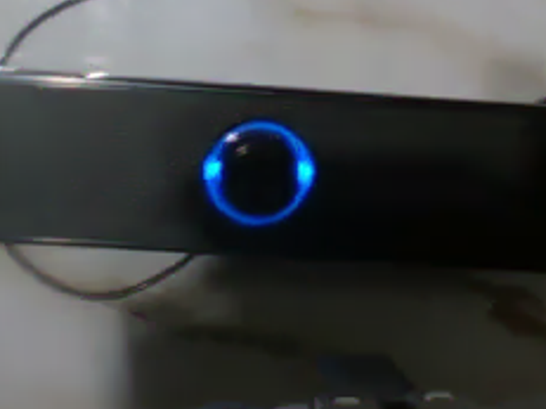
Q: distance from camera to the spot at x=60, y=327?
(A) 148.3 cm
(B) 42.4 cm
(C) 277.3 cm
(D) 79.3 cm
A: B
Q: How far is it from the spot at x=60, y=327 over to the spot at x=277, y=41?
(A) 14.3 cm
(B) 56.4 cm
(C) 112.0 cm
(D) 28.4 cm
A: A
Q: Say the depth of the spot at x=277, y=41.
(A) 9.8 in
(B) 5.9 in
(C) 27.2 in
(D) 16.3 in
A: D
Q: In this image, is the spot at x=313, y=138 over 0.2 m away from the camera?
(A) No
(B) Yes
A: B
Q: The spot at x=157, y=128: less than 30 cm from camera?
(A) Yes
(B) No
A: B
